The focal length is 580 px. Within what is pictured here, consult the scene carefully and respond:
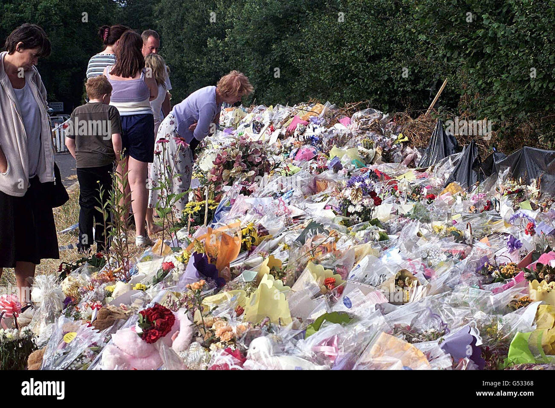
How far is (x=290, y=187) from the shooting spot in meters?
4.71

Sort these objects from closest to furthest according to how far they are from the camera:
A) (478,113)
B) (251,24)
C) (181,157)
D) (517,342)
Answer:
(517,342), (181,157), (478,113), (251,24)

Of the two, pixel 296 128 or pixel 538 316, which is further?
pixel 296 128

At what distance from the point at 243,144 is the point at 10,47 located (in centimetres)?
232

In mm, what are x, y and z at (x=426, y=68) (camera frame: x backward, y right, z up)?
(-9812, 2509, 2286)

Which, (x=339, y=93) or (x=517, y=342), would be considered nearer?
(x=517, y=342)

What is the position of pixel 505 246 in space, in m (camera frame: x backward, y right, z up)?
(-3.45, 1.35, -0.25)

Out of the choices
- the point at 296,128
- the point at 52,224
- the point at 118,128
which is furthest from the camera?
the point at 296,128

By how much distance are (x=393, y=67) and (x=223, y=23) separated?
1802cm

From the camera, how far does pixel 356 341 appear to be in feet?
6.98

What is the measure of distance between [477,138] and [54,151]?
554cm

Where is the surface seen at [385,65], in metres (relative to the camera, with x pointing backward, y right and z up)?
(-10.38, 1.92, 2.48)

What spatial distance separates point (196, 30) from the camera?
28.8 m

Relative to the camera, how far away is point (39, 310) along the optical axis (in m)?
2.80

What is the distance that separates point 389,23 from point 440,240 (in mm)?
8122

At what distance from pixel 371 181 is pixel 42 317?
2708 mm

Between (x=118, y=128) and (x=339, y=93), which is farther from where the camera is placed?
(x=339, y=93)

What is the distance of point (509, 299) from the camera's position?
2637 millimetres

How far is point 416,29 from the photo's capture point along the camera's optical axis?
24.3 feet

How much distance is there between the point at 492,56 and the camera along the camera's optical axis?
5.78 m

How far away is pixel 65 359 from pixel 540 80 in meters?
4.62

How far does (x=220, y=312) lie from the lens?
92.9 inches

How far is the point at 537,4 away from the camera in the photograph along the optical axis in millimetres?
4984
